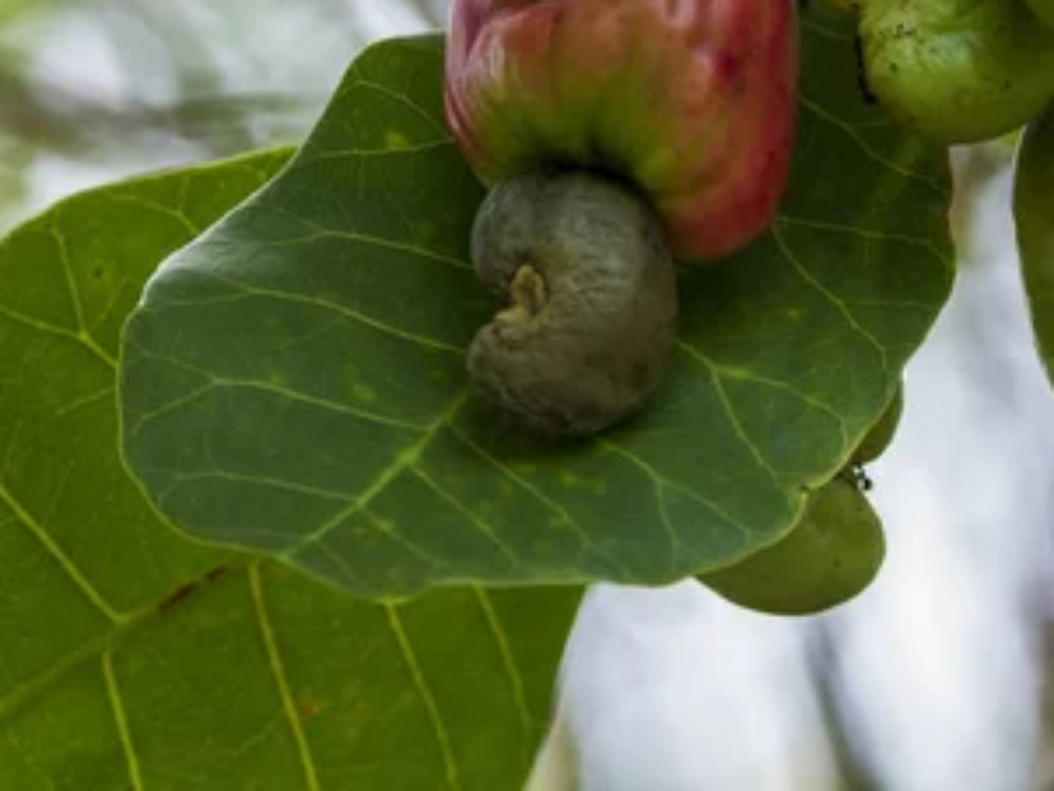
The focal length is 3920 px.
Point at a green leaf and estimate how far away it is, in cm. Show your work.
Location: (390, 323)
Edge pixels: (124, 407), (943, 295)
Span in the image = √((943 - 124)² + (407 - 295)²) = 827 px
True span ≈ 8.8 cm
Distance from the camera = focal length · true span / span in the image = 3920 · 8.8 / 827 = 41.7 cm
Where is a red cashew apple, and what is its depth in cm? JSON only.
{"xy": [635, 19], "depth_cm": 41.9}
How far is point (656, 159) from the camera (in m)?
0.417
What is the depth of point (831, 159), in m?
0.456
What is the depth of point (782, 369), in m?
0.428
